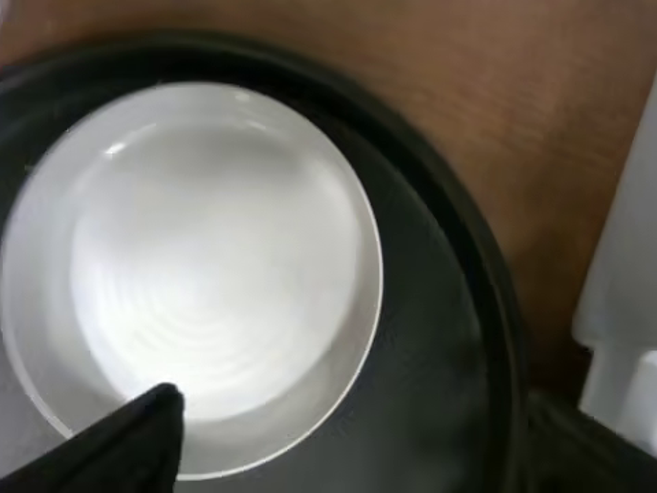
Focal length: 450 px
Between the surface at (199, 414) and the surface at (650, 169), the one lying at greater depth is the surface at (199, 414).
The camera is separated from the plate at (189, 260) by 23.6 centimetres.
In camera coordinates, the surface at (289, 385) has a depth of 22.0 centimetres.
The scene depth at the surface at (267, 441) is 21.1 centimetres.
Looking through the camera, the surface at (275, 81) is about 23.1 centimetres away.
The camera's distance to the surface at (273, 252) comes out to 23.1 centimetres.
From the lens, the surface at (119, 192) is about 24.1 centimetres away.
